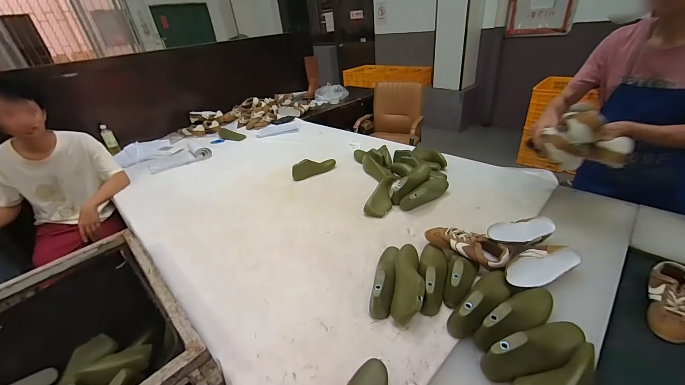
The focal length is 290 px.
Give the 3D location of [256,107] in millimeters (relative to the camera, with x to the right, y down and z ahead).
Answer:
(-722, -718, 2426)

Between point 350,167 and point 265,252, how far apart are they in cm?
68.9

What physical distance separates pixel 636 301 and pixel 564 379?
18.24 inches

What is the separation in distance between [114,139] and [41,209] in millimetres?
714

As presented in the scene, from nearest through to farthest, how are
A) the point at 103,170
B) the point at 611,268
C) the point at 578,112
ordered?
the point at 611,268, the point at 578,112, the point at 103,170

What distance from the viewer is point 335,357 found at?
66.6cm

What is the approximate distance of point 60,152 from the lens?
1.50m

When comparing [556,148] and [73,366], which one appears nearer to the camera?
[556,148]

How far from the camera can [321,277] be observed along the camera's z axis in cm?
89.1

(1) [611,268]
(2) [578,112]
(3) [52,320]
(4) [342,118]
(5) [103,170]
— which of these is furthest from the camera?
(4) [342,118]

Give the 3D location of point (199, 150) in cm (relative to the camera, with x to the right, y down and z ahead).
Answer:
(-94.1, -27.7, 189.5)

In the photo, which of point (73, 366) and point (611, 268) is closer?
point (611, 268)

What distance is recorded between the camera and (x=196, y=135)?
2.25 meters

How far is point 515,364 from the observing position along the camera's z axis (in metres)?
0.56

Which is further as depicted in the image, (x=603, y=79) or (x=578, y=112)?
(x=603, y=79)

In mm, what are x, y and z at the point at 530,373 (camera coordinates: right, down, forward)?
(365, 351, 560)

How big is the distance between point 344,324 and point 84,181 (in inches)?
67.17

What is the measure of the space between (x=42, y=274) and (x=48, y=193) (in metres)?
0.91

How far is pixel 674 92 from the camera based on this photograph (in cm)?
88.8

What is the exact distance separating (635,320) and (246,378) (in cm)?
100.2

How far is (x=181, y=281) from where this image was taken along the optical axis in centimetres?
90.4

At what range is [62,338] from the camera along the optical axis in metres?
1.00

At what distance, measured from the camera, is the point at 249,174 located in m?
1.56
